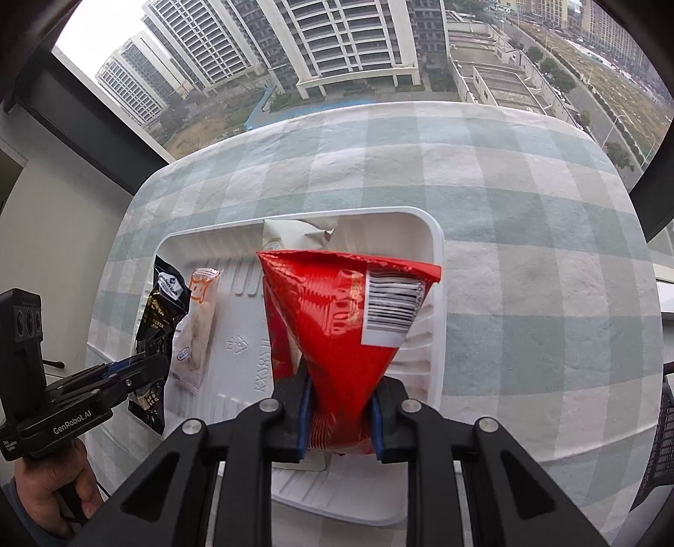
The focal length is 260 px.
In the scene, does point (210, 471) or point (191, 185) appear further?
point (191, 185)

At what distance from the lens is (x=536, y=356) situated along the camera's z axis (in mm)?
137

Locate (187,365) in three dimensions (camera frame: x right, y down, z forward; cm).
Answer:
(-13.5, 6.8, 19.7)

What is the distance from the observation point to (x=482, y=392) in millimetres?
142

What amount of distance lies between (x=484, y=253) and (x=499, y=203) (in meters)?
0.05

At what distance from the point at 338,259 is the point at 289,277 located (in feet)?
0.06

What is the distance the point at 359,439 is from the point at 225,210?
269 millimetres

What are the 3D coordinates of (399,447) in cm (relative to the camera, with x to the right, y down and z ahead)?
(1.8, 4.7, 6.6)

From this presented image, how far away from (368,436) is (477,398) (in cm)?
9.5

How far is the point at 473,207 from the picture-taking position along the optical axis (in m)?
0.18

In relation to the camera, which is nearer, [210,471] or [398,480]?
[210,471]

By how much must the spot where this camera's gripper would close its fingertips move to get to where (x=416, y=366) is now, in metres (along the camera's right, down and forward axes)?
(0.043, 0.006, 0.008)

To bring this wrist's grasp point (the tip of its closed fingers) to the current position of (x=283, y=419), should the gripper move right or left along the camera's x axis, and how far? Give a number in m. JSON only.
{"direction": "left", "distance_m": 0.019}

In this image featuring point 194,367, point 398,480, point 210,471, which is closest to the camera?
point 210,471

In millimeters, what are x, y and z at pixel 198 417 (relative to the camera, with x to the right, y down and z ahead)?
(-121, 110, 181)

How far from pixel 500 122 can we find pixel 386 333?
29.2 centimetres

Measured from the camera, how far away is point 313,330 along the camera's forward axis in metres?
0.09

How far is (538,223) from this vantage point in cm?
16.3

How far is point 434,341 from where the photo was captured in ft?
0.43

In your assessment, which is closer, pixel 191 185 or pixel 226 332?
pixel 226 332

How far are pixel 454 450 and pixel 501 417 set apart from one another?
4.18 inches

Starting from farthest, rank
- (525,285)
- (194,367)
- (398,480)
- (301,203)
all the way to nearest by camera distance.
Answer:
(301,203) > (194,367) > (525,285) > (398,480)

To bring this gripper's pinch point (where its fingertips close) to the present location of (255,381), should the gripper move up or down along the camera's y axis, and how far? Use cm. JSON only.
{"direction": "down", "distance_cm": 3.5}

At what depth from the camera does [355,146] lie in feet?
0.79

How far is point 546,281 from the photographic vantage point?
14.9 centimetres

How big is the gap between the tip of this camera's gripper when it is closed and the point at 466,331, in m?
0.09

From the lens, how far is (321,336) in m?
0.08
